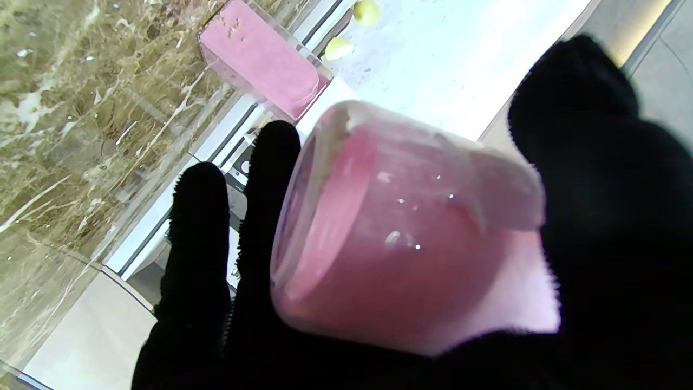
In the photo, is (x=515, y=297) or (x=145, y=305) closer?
(x=515, y=297)

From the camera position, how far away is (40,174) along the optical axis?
18.7 cm

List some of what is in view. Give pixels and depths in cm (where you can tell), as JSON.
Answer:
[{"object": "pink cup", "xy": [401, 238], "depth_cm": 7.3}, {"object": "white lid", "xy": [331, 99]}]

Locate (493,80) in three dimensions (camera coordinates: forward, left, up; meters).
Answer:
(0.495, -0.264, 0.191)

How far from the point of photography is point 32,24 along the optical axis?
0.119 m

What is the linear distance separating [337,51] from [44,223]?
43.1 centimetres

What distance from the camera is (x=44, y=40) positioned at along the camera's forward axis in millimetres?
129

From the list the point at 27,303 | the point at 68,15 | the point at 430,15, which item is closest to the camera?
the point at 68,15

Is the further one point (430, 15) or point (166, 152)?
point (430, 15)

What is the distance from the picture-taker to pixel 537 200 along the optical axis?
78 millimetres

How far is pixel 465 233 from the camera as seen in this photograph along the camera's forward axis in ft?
0.251

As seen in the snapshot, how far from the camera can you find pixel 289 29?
0.444 m

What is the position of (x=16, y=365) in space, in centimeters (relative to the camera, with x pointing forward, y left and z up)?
(43.0, 48.1, -25.9)

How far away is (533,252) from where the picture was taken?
79mm

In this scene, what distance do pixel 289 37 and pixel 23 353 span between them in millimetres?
568

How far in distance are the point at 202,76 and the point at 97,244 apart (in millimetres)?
260

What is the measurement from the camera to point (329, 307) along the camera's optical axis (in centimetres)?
7.7

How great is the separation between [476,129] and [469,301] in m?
0.489
